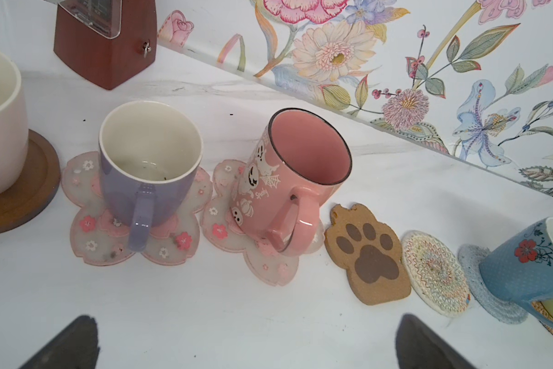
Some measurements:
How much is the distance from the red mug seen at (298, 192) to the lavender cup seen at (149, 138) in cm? About 16.0 cm
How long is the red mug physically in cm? About 13.4 cm
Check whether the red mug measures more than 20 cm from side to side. No
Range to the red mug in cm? About 26.1 cm
